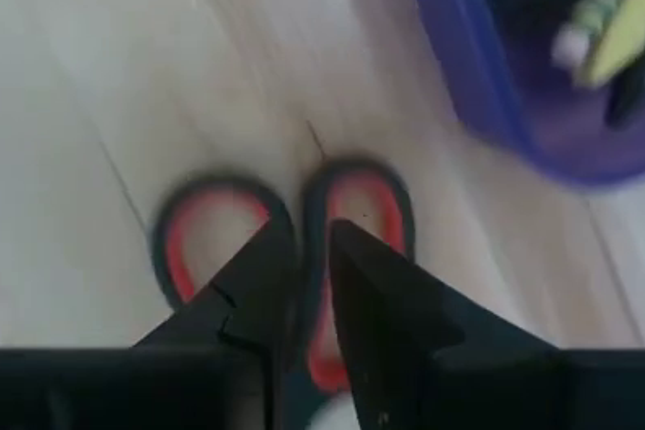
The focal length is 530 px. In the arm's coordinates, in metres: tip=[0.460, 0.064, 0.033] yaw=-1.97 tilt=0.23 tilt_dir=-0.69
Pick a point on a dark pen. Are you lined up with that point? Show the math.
Dark pen: pixel (640, 82)
Where the gripper would land: (290, 194)
Offset right in the image ≈ 0.078 m
Offset up in the image ≈ 0.032 m
Image right, in the arm's axes = (cos(yaw), sin(yaw)) = (cos(-1.97), sin(-1.97)) = (-0.389, -0.921)
Image up, in the arm's axes = (-sin(yaw), cos(yaw)) = (0.921, -0.389)
Move = offset right * image right + offset up * image up = 0.078 * (-0.389, -0.921) + 0.032 * (0.921, -0.389) = (-0.001, -0.084) m
Goal = tip + move = (0.460, 0.064) + (-0.001, -0.084) = (0.459, -0.020) m
Distance to move = sqrt((-0.001)^2 + (-0.084)^2) = 0.084 m
Lined up (within 0.02 m)? 0.084 >= 0.02, so no
